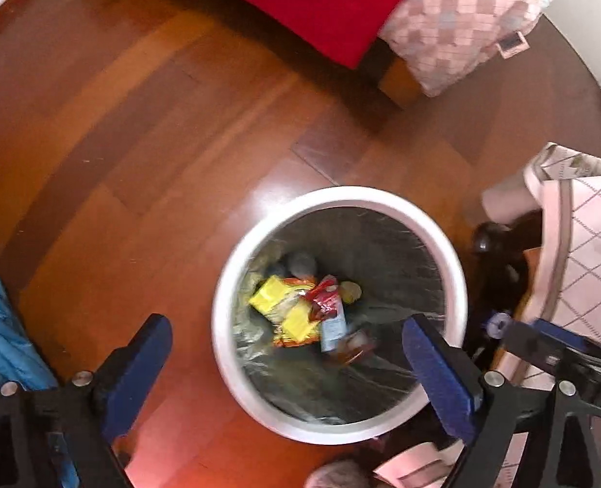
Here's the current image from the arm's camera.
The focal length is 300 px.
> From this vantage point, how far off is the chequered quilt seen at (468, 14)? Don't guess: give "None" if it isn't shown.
27 cm
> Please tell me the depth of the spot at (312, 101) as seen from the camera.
57 cm
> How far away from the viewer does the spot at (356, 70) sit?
61 cm
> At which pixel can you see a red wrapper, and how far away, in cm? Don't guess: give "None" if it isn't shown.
(325, 298), 42 cm
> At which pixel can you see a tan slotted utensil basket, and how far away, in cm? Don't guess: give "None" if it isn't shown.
None
